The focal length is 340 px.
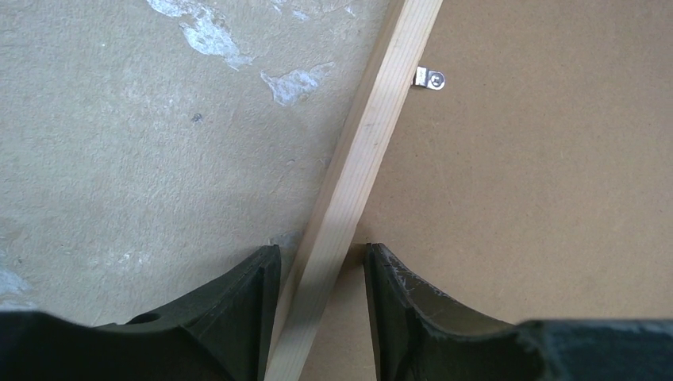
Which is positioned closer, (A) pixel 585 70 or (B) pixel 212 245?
(B) pixel 212 245

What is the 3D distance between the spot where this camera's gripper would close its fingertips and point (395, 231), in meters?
0.039

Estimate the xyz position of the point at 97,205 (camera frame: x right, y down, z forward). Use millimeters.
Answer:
(-94, 5, 130)

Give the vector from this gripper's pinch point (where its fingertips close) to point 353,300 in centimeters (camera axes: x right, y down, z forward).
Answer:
(1.4, 2.7, 1.8)

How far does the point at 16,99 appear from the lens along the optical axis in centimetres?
11.8

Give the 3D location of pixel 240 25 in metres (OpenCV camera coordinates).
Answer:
(-0.040, -0.066, 0.133)

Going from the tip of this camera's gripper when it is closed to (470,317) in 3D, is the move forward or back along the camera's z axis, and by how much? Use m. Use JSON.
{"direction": "back", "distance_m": 0.075}

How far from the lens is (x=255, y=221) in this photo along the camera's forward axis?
0.484 ft

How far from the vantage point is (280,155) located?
14.6 centimetres

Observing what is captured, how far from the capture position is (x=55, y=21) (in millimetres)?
117

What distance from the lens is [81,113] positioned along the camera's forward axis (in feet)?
0.405

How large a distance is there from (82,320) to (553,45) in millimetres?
249

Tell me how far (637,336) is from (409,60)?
126 mm

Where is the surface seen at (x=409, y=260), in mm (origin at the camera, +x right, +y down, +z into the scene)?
(34, 34, 171)

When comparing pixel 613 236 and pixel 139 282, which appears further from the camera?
pixel 613 236

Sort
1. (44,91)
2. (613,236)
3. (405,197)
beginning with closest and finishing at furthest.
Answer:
(44,91), (405,197), (613,236)

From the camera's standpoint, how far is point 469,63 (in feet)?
0.529

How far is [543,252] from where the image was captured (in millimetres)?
191

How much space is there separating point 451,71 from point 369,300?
11.1cm

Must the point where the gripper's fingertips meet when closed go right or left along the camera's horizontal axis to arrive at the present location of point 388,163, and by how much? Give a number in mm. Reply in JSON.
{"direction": "right", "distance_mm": 30}

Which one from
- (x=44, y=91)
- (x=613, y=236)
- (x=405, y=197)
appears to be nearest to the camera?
(x=44, y=91)

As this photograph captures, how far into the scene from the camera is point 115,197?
13.1 centimetres

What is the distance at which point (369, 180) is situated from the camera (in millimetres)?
142

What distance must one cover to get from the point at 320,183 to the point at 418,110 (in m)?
0.057

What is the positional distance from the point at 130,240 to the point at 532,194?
0.637ft

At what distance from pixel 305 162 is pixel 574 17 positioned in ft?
0.519
